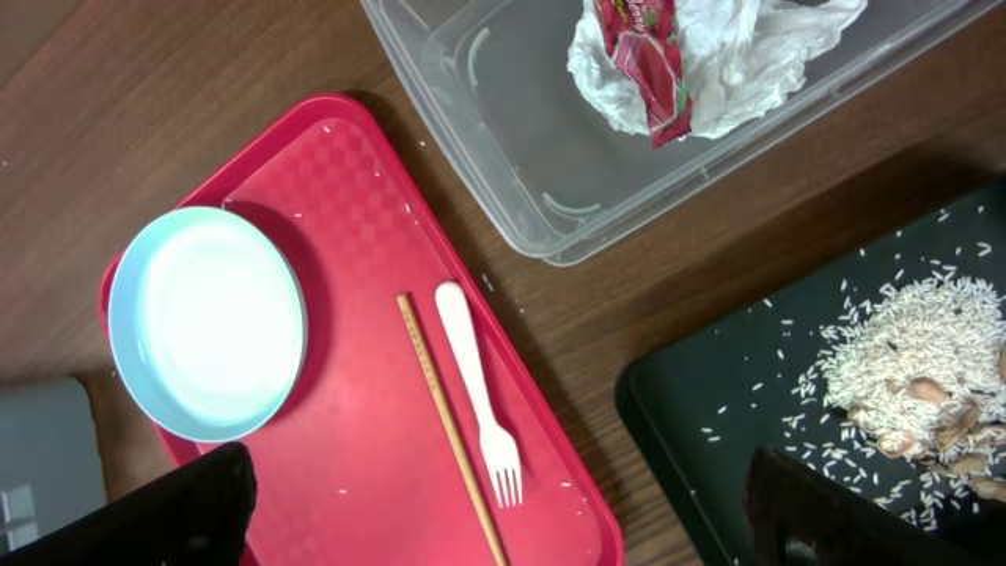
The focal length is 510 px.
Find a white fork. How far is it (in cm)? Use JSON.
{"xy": [497, 445], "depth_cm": 35.6}
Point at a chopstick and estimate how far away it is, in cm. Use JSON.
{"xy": [403, 297], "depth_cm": 37.2}
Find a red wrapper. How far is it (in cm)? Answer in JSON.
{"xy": [654, 41], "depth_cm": 29.1}
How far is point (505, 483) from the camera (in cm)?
35.9
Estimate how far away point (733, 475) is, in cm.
32.9
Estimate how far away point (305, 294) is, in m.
0.396
